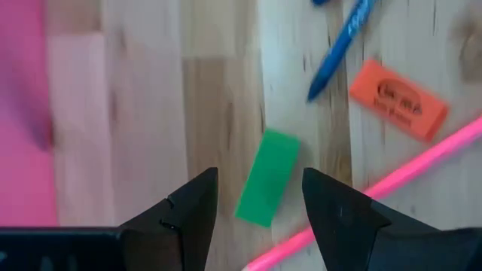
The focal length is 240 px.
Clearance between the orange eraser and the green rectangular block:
35mm
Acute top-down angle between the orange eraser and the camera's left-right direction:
33°
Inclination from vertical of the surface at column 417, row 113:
84°
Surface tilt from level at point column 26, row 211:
1°
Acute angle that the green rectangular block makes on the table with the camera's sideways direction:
70°
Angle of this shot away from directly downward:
5°
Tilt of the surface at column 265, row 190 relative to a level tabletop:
6°
